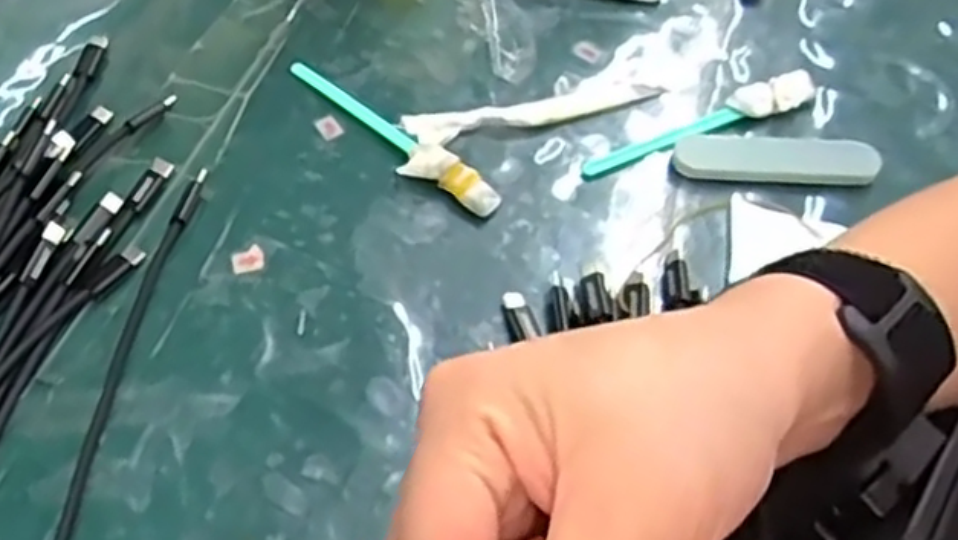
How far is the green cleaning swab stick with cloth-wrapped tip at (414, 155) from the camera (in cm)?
40.0
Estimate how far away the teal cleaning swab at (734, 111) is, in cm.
39.8
